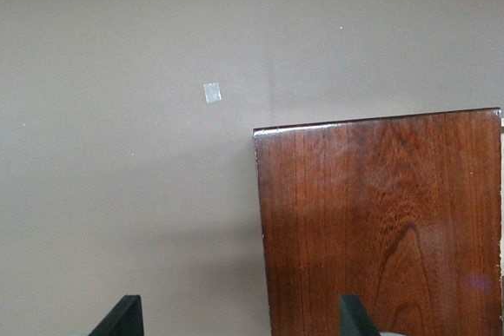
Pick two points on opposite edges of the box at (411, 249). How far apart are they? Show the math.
True size ~ 25.2 cm
Endpoints: (265, 262), (499, 242)
Size in pixels = sqrt((499 - 265)**2 + (262 - 242)**2) = 235 px
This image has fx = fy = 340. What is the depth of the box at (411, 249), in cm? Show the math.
Depth = focal length * true size / size in pixels = 340 * 25.2 / 235 = 36.5 cm
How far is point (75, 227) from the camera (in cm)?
56.8
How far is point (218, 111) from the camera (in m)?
0.55
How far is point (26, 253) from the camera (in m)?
0.57
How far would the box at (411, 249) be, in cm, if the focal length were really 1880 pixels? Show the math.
Depth = focal length * true size / size in pixels = 1880 * 25.2 / 235 = 201.6 cm
